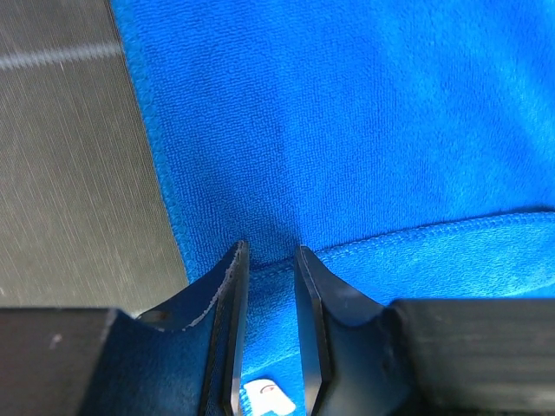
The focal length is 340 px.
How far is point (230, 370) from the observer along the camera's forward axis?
0.089 m

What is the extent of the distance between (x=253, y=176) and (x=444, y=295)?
11.7 cm

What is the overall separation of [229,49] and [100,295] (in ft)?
0.378

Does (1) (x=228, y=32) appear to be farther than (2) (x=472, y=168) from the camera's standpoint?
No

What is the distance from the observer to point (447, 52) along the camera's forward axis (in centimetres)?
14.2

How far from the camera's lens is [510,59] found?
0.149 m

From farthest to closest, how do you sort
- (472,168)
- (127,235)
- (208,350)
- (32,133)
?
1. (472,168)
2. (127,235)
3. (32,133)
4. (208,350)

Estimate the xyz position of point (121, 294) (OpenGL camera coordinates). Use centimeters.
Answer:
(-6.9, -3.7, -14.9)

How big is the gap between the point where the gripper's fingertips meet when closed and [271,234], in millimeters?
7

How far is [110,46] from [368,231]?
5.02 inches

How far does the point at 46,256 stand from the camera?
0.445 feet

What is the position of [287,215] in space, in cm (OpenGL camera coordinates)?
(0.4, -0.2, -14.9)

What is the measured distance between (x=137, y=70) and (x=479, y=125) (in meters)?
0.147

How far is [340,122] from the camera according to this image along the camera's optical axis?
142mm

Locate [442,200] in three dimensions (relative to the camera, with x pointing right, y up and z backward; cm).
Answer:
(7.9, 0.4, -16.3)

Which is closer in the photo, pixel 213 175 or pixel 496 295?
pixel 213 175

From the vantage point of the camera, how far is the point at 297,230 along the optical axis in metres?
0.152

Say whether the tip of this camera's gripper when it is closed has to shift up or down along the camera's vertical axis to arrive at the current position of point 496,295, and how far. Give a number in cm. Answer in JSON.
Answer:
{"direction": "down", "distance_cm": 2.9}

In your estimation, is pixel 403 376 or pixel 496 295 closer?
pixel 403 376

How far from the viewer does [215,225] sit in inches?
5.64

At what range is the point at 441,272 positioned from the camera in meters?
0.171

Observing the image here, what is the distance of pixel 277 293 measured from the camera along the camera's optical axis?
15.3 centimetres

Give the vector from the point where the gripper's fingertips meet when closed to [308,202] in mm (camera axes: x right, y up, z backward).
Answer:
(16, 21, 0)

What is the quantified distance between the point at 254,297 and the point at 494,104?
0.460 ft

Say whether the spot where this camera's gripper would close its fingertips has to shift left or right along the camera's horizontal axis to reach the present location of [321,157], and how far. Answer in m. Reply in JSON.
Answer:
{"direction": "right", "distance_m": 0.022}

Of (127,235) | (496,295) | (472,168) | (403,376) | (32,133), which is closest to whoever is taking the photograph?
(403,376)

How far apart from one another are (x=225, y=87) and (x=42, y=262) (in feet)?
0.333
